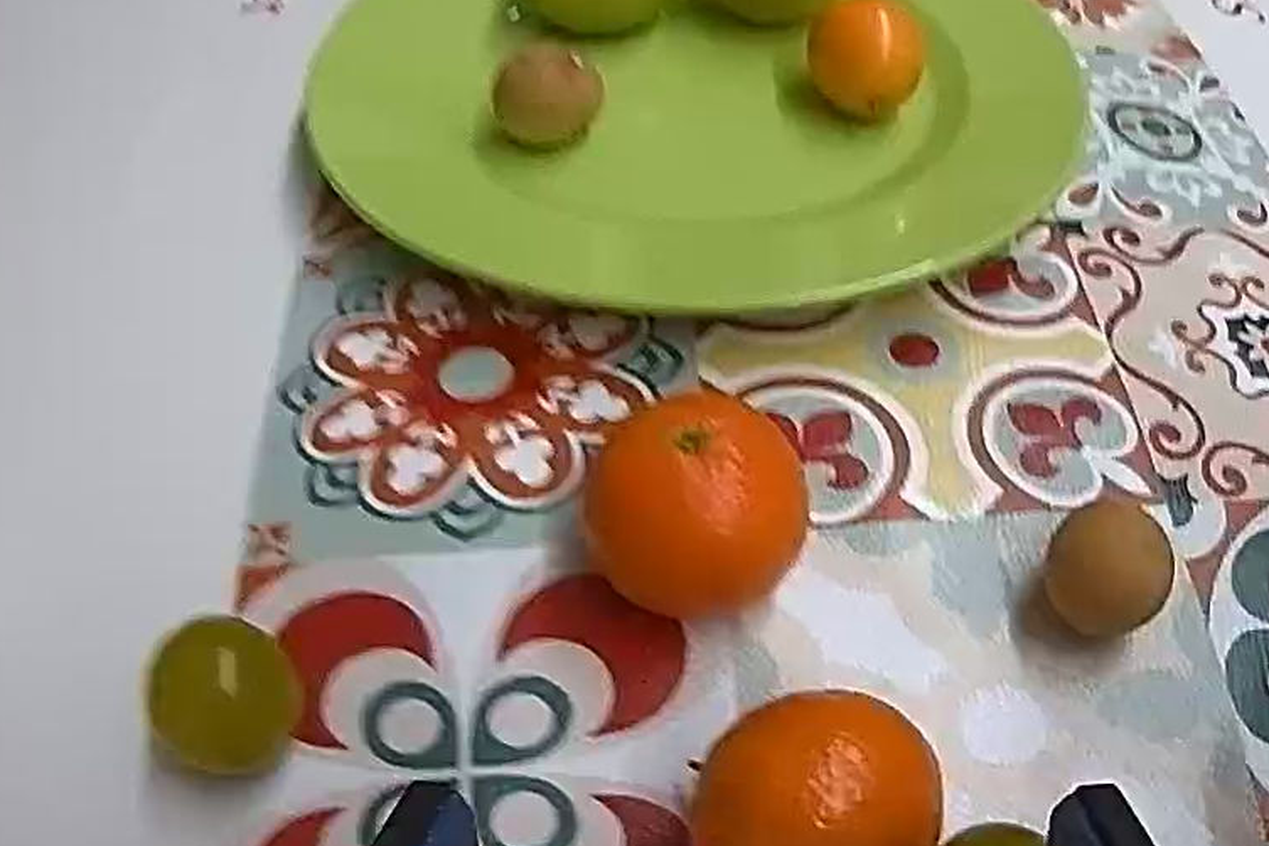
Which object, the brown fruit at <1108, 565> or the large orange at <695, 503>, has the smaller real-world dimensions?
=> the brown fruit
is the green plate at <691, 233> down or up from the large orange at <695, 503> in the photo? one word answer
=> up
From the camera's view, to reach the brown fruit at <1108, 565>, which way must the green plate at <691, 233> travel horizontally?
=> right
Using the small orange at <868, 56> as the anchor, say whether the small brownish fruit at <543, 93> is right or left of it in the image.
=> left
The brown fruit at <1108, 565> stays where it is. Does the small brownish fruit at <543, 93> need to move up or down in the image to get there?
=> down
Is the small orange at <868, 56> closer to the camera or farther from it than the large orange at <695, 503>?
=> farther
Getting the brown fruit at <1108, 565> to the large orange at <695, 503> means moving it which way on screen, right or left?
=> left
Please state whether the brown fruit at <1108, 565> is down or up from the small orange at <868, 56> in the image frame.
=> down
